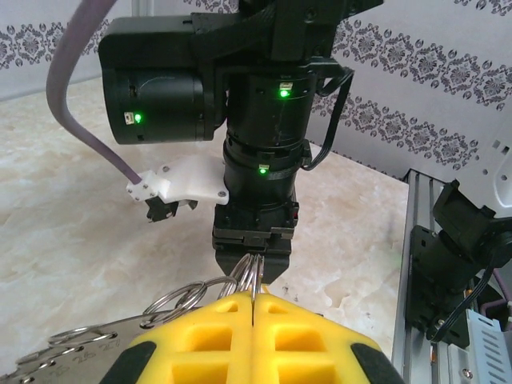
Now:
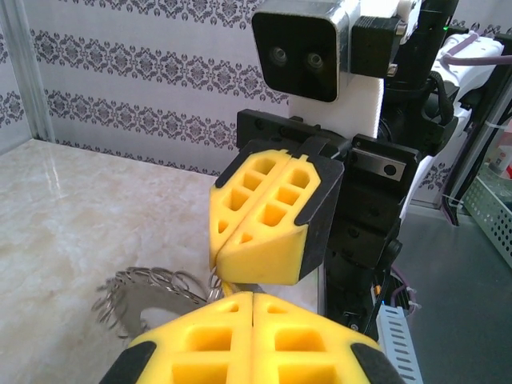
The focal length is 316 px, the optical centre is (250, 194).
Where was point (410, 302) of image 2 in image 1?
[509, 319]
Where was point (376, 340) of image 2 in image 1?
[463, 346]
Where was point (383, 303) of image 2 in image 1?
[475, 310]
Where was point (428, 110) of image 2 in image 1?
out of view
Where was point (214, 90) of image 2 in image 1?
hidden
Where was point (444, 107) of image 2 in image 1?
out of view
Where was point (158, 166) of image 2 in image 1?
hidden
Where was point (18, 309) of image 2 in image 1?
[102, 208]
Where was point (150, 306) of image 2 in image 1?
hidden
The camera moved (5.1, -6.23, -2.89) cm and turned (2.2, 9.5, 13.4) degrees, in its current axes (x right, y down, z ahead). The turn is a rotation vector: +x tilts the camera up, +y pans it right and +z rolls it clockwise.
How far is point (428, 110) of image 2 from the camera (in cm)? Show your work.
Match in image 1: out of view, so can't triangulate
Estimated depth ≈ 26.4 cm
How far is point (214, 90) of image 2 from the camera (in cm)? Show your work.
Match in image 1: hidden, so can't triangulate
Estimated depth ≈ 69.5 cm
